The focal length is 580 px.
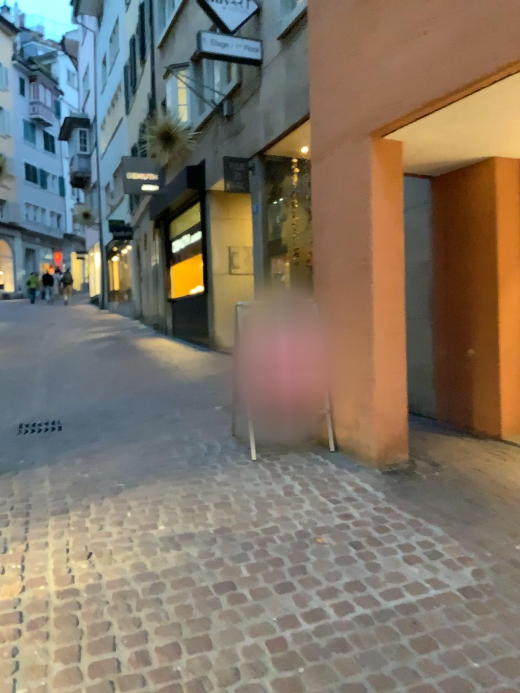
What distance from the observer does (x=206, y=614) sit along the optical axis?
225 centimetres

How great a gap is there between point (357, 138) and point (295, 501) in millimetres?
2389

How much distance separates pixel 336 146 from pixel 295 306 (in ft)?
3.90

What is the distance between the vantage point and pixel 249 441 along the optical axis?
4203mm

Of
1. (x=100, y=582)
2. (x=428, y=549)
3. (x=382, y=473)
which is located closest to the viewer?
(x=100, y=582)

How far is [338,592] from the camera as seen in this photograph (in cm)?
238

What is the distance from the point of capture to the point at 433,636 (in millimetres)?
2092

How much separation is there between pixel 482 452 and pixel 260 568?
2.22 meters

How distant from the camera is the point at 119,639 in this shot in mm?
2113

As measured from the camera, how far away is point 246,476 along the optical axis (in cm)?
376

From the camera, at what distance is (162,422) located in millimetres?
4992

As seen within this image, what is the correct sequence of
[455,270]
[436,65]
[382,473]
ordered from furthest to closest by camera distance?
1. [455,270]
2. [382,473]
3. [436,65]

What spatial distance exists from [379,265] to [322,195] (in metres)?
0.77

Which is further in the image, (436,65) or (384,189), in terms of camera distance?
(384,189)

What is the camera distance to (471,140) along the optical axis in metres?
3.90

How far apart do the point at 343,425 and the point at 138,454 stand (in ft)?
4.93

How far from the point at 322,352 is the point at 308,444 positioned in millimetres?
718

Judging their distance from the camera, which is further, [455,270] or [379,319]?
[455,270]

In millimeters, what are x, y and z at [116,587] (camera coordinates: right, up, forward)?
(-603, -1053, 2457)

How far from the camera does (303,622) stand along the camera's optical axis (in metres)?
2.19

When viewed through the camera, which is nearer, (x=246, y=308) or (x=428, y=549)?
(x=428, y=549)

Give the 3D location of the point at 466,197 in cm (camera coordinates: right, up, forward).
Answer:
(166, 113, 466)

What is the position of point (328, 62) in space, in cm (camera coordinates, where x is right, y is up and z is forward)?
(50, 201, 422)
